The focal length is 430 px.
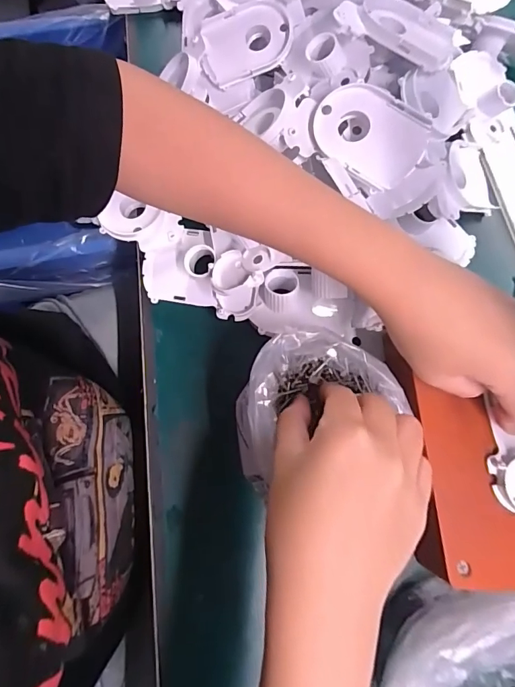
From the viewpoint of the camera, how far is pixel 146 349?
1.190 ft

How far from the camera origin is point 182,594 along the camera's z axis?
0.342 metres

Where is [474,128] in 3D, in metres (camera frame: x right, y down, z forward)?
(0.212, -0.216, 0.411)

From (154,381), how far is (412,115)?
0.292 m

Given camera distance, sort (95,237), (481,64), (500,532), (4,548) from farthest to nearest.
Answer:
(95,237), (481,64), (500,532), (4,548)

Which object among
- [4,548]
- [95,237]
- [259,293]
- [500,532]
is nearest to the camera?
[4,548]

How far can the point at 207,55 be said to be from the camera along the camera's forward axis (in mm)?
331

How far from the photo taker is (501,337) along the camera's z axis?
9.63 inches

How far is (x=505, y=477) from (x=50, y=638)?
26.3cm

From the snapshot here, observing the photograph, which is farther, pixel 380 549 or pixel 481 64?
pixel 481 64

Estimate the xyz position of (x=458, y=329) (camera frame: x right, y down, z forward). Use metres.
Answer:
(0.105, -0.013, 0.248)

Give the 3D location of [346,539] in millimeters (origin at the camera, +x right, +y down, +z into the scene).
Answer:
(38, 84, 231)

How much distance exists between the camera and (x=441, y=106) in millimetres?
337

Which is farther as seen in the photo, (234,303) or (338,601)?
(234,303)

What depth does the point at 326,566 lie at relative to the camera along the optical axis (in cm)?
23.1

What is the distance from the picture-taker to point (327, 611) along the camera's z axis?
0.229m

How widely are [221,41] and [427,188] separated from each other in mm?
229

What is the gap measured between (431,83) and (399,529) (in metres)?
0.323

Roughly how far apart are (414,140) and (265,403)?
0.743 feet

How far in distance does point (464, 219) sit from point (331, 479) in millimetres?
312

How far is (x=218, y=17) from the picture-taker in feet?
1.099

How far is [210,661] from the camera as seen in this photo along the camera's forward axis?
329 mm

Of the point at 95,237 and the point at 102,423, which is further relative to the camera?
the point at 95,237
